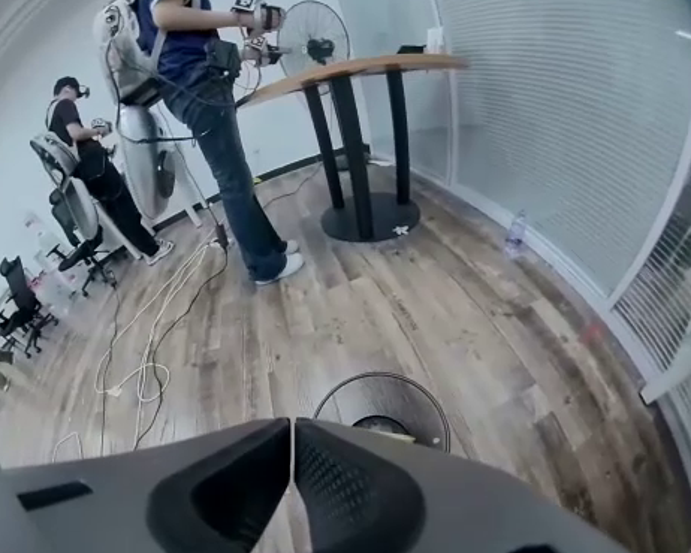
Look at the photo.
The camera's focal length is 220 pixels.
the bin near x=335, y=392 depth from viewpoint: 61.3 cm
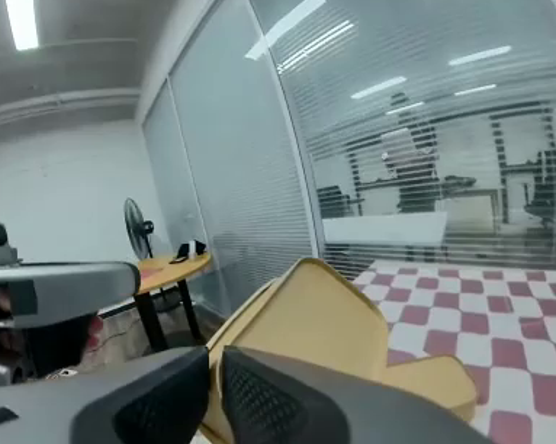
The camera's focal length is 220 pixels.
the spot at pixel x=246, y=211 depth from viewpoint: 137.7 cm
